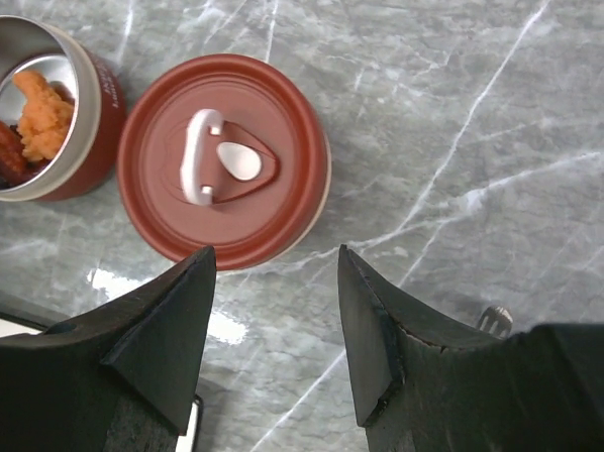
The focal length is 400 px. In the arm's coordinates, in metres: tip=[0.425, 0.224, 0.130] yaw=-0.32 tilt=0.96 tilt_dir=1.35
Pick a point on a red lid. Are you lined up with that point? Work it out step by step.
Red lid: pixel (257, 214)
Spot straight below the gripper: (308, 248)
Error right in the image ~ -0.019 m
Error up in the image ~ 0.019 m
Image right, in the arm's axes = (cos(yaw), sin(yaw)) = (cos(-0.32), sin(-0.32)) = (0.949, -0.315)
Image up, in the arm's axes = (-sin(yaw), cos(yaw)) = (0.315, 0.949)
Move = error right * image right + error up * image up = -0.019 * (0.949, -0.315) + 0.019 * (0.315, 0.949) = (-0.012, 0.024) m
Goal = tip + move = (0.425, 0.224) + (-0.012, 0.024) = (0.413, 0.248) m
Distance to move = sqrt((-0.012)**2 + 0.024**2) = 0.027 m
Lined up (within 0.02 m)? 0.027 >= 0.02, so no
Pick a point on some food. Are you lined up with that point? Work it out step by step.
Food: pixel (43, 124)
Spot straight below the gripper: (308, 248)
Error right in the image ~ -0.158 m
Error up in the image ~ 0.077 m
Image right, in the arm's axes = (cos(yaw), sin(yaw)) = (cos(-0.32), sin(-0.32)) = (0.949, -0.315)
Image up, in the arm's axes = (-sin(yaw), cos(yaw)) = (0.315, 0.949)
Move = error right * image right + error up * image up = -0.158 * (0.949, -0.315) + 0.077 * (0.315, 0.949) = (-0.126, 0.123) m
Goal = tip + move = (0.425, 0.224) + (-0.126, 0.123) = (0.299, 0.347) m
Distance to move = sqrt((-0.126)**2 + 0.123**2) = 0.176 m
Lined up (within 0.02 m)? 0.176 >= 0.02, so no
